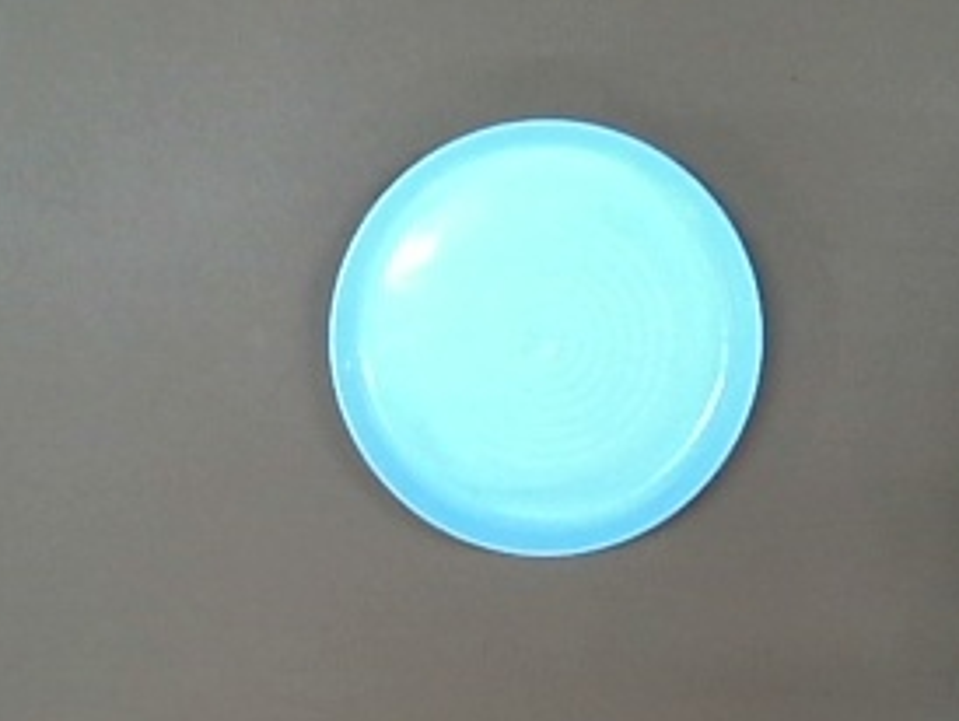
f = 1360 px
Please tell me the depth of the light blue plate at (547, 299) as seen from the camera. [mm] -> Approximately 592 mm.
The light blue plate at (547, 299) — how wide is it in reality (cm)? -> Approximately 18.6 cm.
